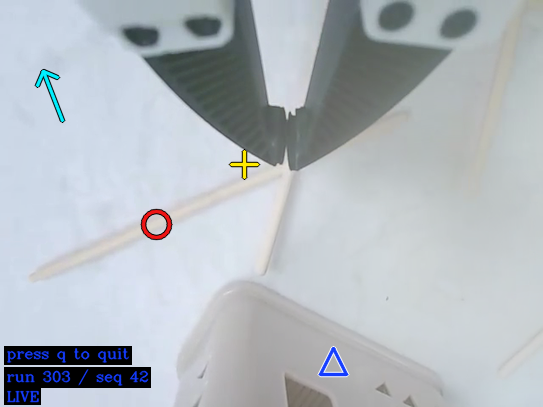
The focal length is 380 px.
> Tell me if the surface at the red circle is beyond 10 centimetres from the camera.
yes
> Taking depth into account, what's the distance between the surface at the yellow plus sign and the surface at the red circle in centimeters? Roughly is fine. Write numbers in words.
five centimetres
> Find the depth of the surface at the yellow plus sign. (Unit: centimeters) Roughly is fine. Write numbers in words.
eighteen centimetres
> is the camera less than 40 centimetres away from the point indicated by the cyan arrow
yes
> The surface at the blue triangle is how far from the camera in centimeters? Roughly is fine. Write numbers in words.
eighteen centimetres
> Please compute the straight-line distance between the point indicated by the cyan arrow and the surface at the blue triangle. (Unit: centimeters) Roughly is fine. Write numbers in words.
eighteen centimetres
